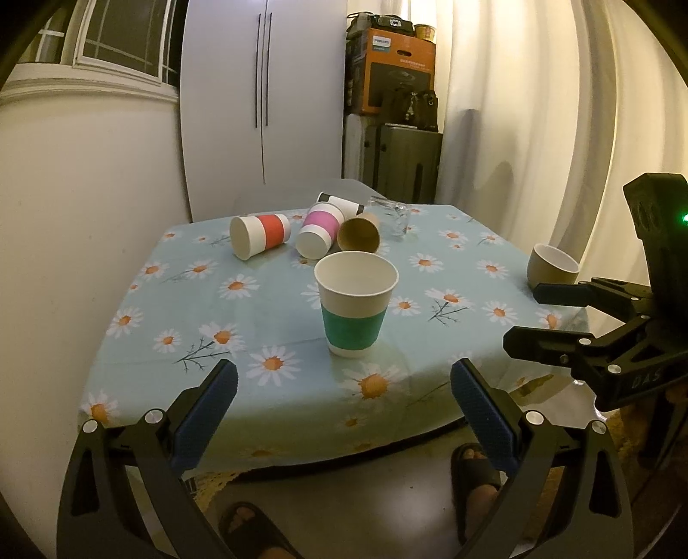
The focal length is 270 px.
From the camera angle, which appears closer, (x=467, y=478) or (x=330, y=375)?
(x=330, y=375)

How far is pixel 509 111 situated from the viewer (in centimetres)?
77.2

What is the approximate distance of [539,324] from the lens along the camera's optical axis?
0.311m

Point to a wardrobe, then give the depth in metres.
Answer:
(262,99), 1.201 metres

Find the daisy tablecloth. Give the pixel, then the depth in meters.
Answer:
(267, 310), 0.324 meters

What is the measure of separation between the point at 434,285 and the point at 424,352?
0.139m

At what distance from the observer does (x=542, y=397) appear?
1.938 ft

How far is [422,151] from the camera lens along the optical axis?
1.157 m

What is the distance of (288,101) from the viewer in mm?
1252

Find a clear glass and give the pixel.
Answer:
(394, 217)

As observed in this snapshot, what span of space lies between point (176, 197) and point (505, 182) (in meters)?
1.703

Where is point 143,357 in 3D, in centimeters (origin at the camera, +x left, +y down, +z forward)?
(24.0, 8.2, 24.0)

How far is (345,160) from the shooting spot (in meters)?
1.562

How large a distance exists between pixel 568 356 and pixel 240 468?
344 millimetres

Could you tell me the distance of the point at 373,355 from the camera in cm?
27.2

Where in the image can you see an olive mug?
[553, 267]

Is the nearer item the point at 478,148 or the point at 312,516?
the point at 312,516

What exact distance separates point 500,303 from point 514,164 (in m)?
0.900

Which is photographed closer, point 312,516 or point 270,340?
point 270,340

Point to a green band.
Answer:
(353, 331)

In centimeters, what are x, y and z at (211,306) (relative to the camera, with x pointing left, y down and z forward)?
(17.9, 2.4, 32.4)

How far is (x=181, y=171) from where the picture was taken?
1295mm
